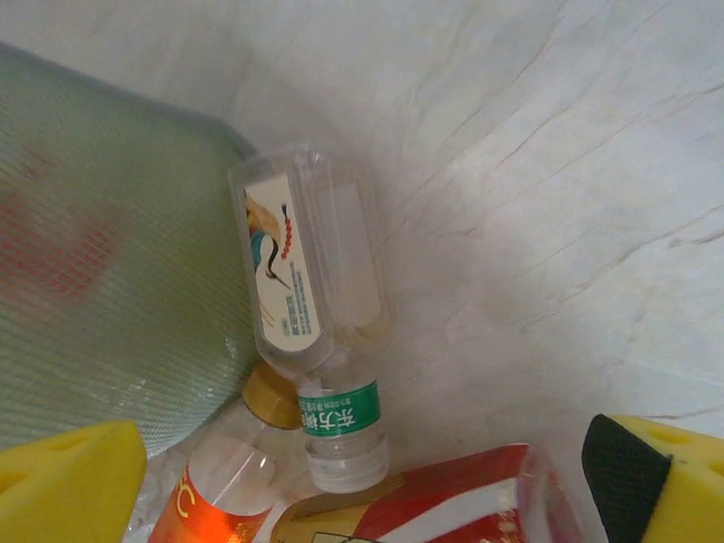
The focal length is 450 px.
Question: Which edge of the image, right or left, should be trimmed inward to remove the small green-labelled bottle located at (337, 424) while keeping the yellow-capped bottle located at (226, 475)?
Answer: Right.

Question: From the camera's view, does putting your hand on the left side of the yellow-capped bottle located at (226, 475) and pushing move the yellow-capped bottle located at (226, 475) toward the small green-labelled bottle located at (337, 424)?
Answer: Yes.

